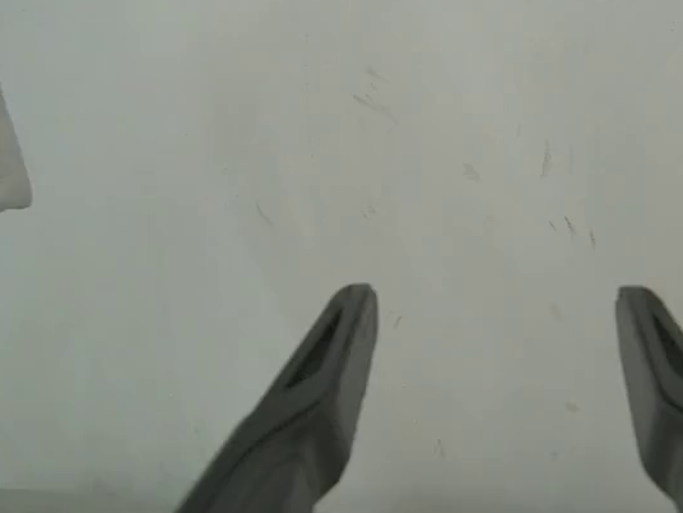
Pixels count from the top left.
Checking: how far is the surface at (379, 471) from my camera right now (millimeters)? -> About 615 mm.
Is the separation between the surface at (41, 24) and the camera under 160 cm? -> yes
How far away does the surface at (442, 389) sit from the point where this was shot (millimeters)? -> It's about 562 mm away.
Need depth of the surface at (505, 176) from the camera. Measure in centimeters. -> The camera is 49.0 cm from the surface at (505, 176).
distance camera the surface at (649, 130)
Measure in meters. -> I'd say 0.429 m.
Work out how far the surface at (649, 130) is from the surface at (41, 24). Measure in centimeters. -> Roughly 57.0 cm in a straight line.
